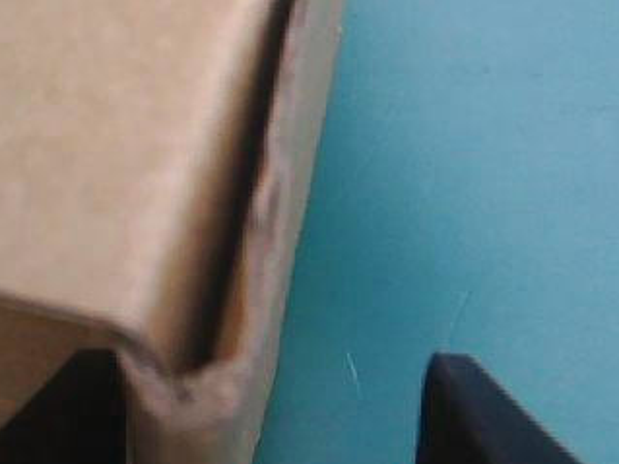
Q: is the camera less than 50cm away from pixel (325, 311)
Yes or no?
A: yes
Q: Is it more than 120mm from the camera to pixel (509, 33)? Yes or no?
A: yes
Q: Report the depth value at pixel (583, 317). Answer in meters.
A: 0.254m
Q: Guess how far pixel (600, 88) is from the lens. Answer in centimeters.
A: 24.8cm
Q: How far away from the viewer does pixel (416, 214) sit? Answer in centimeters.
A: 25.4cm
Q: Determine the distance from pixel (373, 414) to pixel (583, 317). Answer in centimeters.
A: 6.0cm
